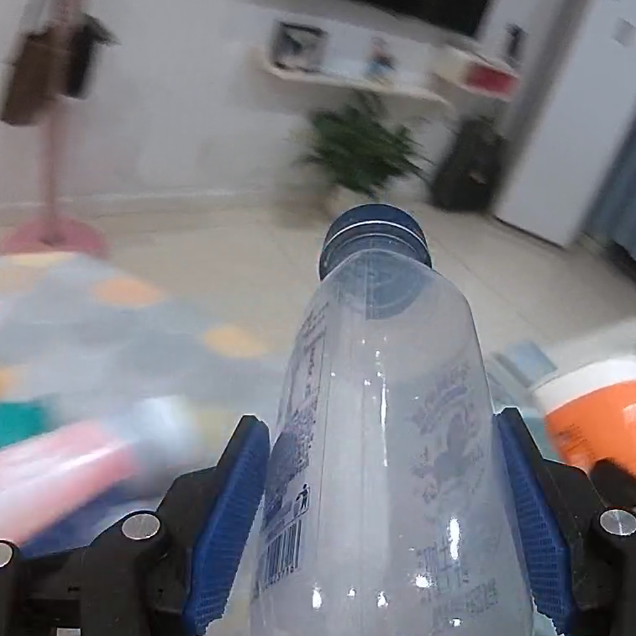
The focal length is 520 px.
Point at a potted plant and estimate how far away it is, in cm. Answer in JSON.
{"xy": [356, 151], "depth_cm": 196.4}
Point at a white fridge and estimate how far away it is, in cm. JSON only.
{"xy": [571, 148], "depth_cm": 248.0}
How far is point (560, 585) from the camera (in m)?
0.071
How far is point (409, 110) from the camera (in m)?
2.272
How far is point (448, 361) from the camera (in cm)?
11.8
